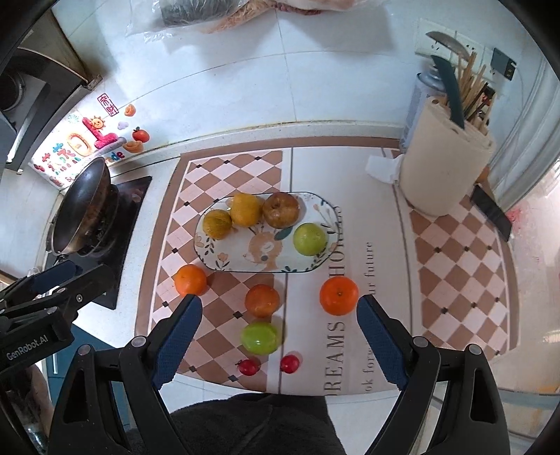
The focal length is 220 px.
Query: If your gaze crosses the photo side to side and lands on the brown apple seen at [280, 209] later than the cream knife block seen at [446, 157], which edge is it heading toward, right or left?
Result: Left
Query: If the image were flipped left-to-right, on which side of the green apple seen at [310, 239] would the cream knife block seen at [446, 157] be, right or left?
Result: Left
